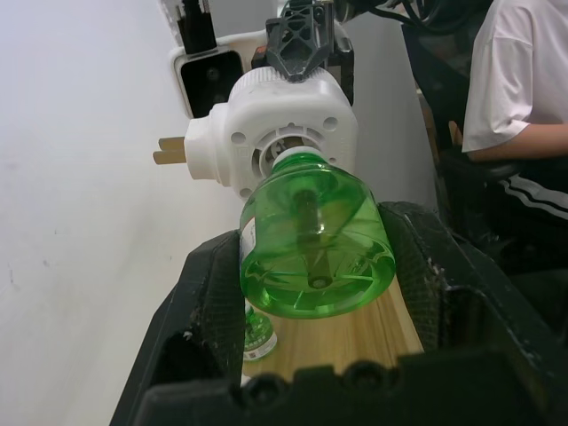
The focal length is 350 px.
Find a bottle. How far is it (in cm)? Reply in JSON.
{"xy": [318, 259], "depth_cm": 9.1}
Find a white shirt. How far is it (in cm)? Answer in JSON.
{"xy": [519, 66], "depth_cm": 71.5}
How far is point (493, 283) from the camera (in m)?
0.064
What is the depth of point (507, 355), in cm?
6.1
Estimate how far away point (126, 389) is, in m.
0.064
